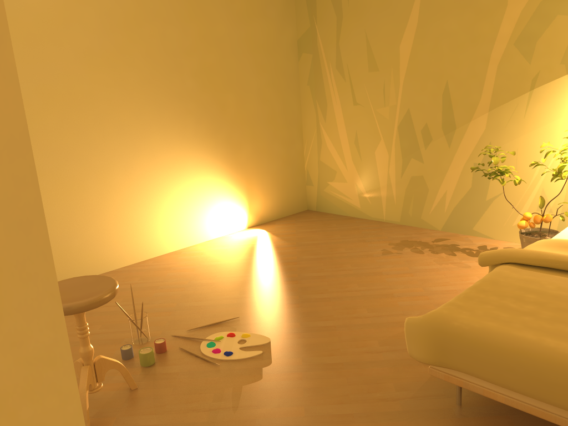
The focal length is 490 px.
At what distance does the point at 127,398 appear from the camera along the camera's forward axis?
87.5 inches

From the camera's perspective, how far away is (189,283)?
3.56 m

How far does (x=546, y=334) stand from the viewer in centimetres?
168

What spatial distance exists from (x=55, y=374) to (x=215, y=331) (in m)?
2.63

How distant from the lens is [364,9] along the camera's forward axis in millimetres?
4432

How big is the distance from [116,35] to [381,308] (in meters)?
2.80

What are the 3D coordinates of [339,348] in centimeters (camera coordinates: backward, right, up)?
(-252, 28, -69)

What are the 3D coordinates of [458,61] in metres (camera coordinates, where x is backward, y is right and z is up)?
(-3.92, 1.39, 1.21)

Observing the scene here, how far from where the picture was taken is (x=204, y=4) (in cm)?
426

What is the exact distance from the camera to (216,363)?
2465mm

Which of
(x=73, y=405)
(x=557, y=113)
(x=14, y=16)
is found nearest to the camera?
(x=73, y=405)

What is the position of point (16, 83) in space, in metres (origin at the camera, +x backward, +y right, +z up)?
(-0.22, -0.12, 0.06)

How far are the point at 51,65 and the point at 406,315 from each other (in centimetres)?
291

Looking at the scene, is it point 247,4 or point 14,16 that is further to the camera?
point 247,4

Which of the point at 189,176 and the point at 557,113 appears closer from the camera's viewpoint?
the point at 557,113

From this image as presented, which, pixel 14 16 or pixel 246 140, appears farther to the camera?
pixel 246 140

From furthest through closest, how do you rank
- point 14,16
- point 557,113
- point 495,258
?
1. point 557,113
2. point 14,16
3. point 495,258

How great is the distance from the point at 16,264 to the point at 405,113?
4401 mm

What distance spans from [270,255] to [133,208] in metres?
1.18

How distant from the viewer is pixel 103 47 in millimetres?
3694

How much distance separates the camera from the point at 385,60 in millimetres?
4393

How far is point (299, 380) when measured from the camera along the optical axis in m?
2.27

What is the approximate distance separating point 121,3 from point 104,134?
39.7 inches
